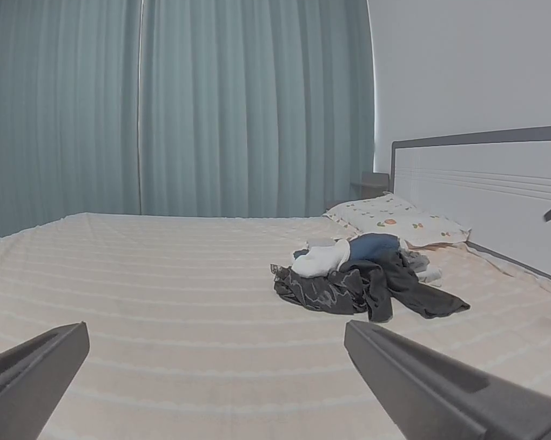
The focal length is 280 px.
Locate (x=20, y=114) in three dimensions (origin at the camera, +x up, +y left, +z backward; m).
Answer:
(0.849, 2.059, -1.577)

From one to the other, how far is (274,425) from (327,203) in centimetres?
183.3

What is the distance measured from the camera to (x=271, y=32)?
5.687ft

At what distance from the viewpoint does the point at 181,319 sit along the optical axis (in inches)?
22.30

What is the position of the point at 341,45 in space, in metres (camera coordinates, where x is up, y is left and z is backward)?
(1.246, -0.530, -1.821)

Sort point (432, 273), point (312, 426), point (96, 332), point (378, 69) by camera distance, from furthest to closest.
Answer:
point (378, 69)
point (432, 273)
point (96, 332)
point (312, 426)

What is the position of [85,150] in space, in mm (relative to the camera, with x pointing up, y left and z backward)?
(512, 1408, -1737)

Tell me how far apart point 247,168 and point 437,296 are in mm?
1495

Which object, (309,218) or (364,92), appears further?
(364,92)

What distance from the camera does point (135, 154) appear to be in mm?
1795

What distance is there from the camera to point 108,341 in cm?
44.8

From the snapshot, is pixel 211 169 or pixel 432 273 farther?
pixel 211 169

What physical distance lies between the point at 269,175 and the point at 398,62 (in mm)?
1115

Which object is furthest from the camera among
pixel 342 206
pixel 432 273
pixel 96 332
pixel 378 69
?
pixel 378 69

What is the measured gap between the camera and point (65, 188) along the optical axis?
5.829ft

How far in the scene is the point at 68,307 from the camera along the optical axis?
20.76 inches

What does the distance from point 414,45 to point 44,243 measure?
6.817ft

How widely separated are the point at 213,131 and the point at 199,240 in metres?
0.990

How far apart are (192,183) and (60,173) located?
1091 mm

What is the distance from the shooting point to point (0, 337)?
1.177 ft

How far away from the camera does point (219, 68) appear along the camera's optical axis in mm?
1745

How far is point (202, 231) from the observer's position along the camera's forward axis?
130.0cm

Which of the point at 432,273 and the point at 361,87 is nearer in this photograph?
the point at 432,273
